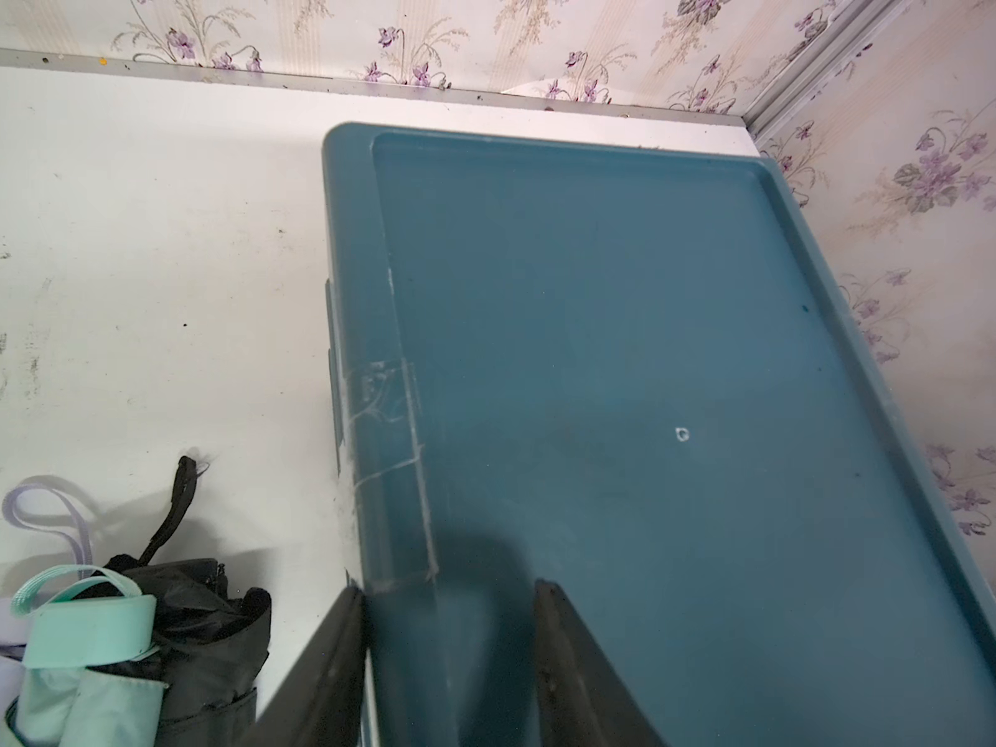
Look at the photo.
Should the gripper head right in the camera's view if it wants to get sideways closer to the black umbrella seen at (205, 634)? no
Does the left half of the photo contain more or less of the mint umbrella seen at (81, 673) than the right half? more
